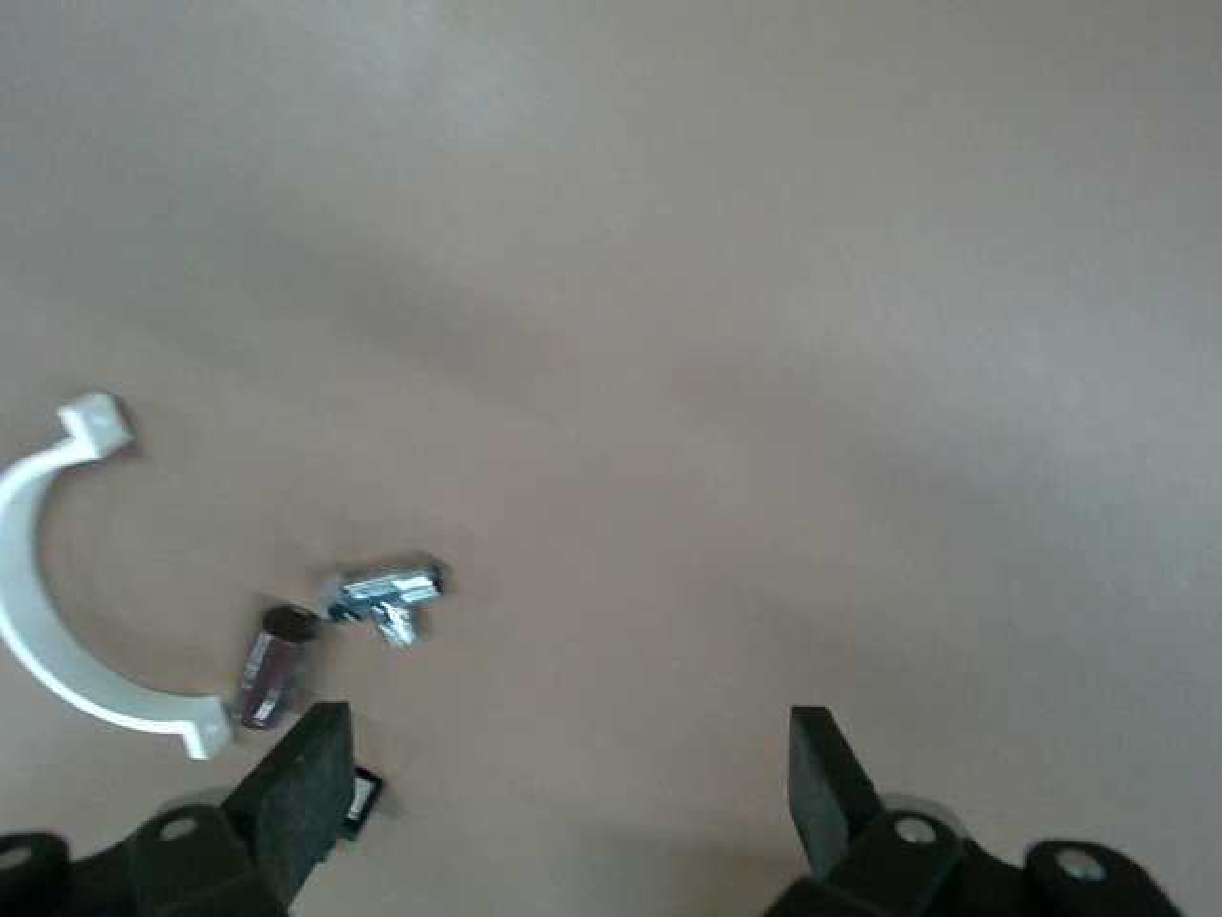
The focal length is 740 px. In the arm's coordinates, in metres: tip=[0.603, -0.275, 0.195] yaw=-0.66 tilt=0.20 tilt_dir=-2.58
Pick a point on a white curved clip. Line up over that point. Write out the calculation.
White curved clip: pixel (37, 610)
Going straight down, the gripper lands at: (623, 483)
Gap right in the picture ≈ -0.320 m
Gap up in the picture ≈ -0.071 m
Picture right, in the arm's axes = (cos(yaw), sin(yaw)) = (cos(-0.66), sin(-0.66)) = (0.790, -0.613)
Picture up, in the arm's axes = (-sin(yaw), cos(yaw)) = (0.613, 0.790)
Move = gap right × picture right + gap up × picture up = -0.320 × (0.790, -0.613) + (-0.071) × (0.613, 0.790) = (-0.296, 0.140) m
New position = tip + move = (0.603, -0.275) + (-0.296, 0.140) = (0.307, -0.135) m
Distance to move = √((-0.296)² + 0.140²) = 0.327 m
Lined up already (within 0.02 m)? 0.327 ≥ 0.02, so no
